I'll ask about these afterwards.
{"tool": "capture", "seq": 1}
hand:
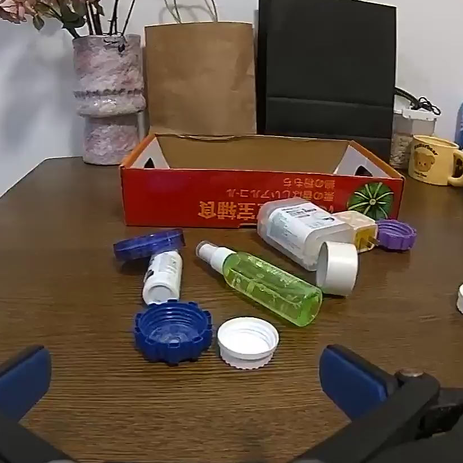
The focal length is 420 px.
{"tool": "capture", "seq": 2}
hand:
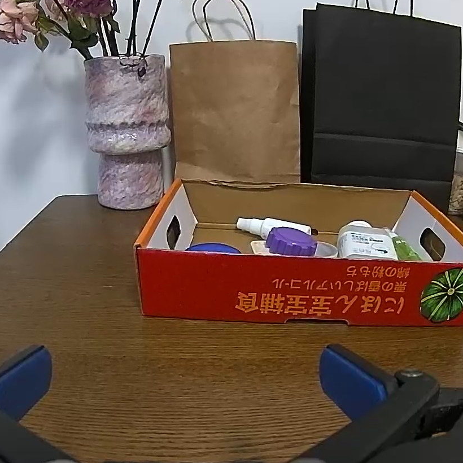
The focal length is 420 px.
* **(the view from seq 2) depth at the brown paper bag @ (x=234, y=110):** 63 cm
